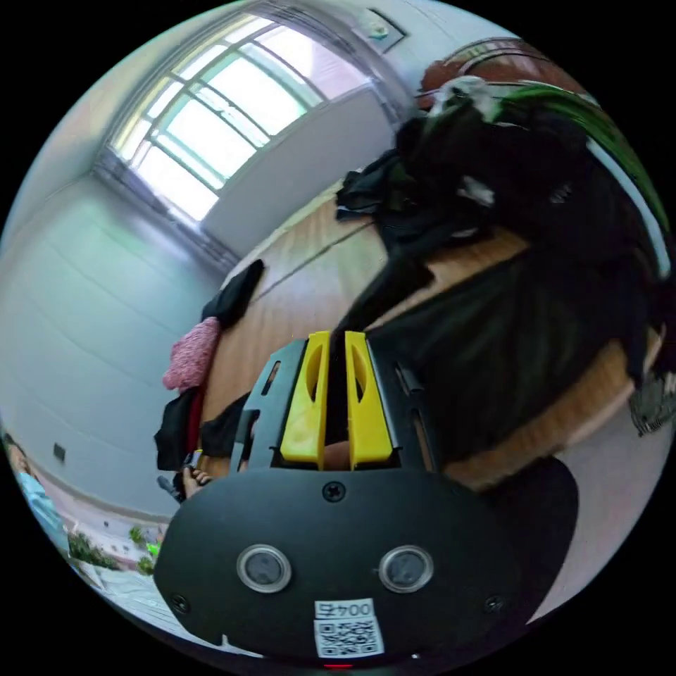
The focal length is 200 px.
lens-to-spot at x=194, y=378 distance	0.949 m
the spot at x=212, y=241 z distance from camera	2.271 m
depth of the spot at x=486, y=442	0.234 m
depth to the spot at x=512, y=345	0.248 m
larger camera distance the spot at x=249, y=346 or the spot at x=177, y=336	the spot at x=177, y=336
